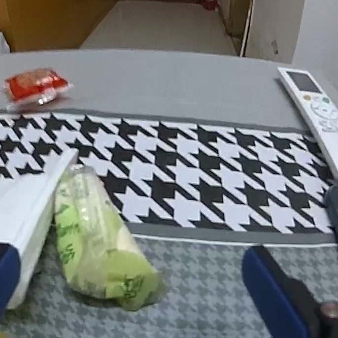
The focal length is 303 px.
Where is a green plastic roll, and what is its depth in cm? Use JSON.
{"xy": [103, 247], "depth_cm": 14.9}
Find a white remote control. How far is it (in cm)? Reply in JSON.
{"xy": [325, 121], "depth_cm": 25.0}
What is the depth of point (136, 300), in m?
0.152
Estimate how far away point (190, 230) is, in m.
0.197
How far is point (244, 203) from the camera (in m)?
0.211
